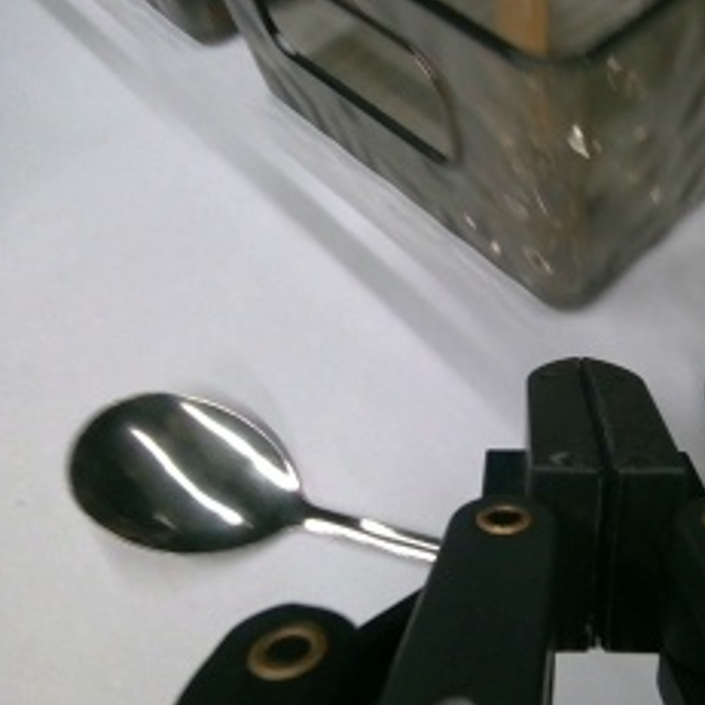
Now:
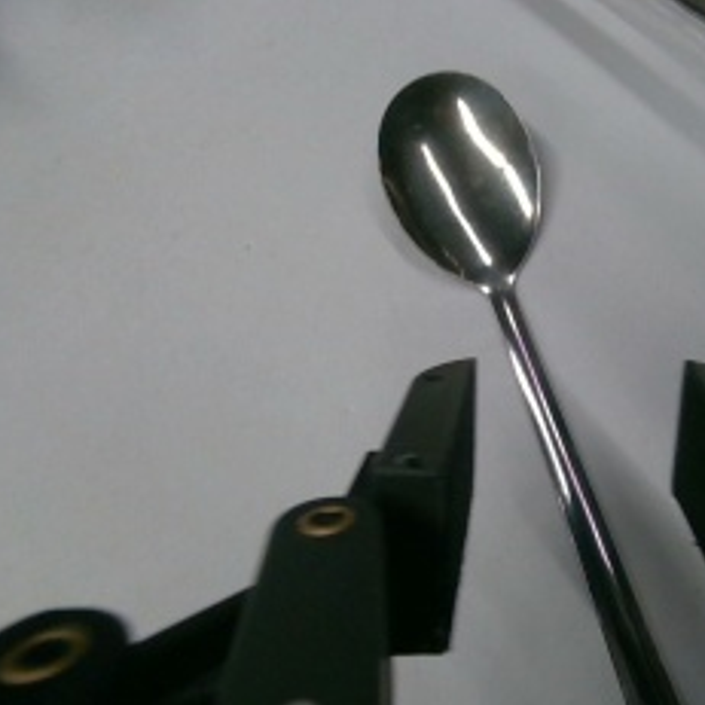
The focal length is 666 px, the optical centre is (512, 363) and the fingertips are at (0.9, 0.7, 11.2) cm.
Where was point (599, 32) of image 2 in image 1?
[375, 256]
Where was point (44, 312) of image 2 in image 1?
out of view
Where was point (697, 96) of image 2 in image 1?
[461, 319]
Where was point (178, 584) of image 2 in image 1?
out of view
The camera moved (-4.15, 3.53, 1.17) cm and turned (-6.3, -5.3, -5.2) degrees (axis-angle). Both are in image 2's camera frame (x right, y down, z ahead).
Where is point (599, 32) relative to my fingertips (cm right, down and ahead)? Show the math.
In image 1: (375, 256)
Lens distortion: small
Without the rotation = (375, 256) rotated by (6.3, 5.3, 5.2) degrees = (449, 172)
Shift in x = 449 - 599 = -150 px
Pixels from centre = 449 - 512 = -63 px
Depth = (focal length · move right - pixels from centre · move ahead) / shift = (666 · (-4.15) - (-63) · 1.17) / (-150) = (-2763.9 - (-73.71)) / (-150) = -2690.19 / (-150) = 17.9 cm
Right of the camera = (x - centre x) · depth / focal length = (599 - 512) · 17.9 / 666 = 2.3 cm
Down from the camera = (y - centre y) · depth / focal length = (32 - 363) · 17.9 / 666 = -8.9 cm
From the fingertips = (right, down, depth) - fingertips = (2.3, -8.9, 17.9) - (0.9, 0.7, 11.2) = (1.4, -9.6, 6.7) cm
Between the fingers? no
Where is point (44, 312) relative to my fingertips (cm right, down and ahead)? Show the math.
In image 1: out of view, so can't triangulate
Estimated depth ≈ 17.2 cm
Right of the camera = (x - centre x) · depth / focal length = (44 - 512) · 17.2 / 666 = -12.1 cm
Down from the camera = (y - centre y) · depth / focal length = (312 - 363) · 17.2 / 666 = -1.3 cm
From the fingertips = (right, down, depth) - fingertips = (-12.1, -1.3, 17.2) - (0.9, 0.7, 11.2) = (-13.0, -2.0, 6.0) cm
Between the fingers? no
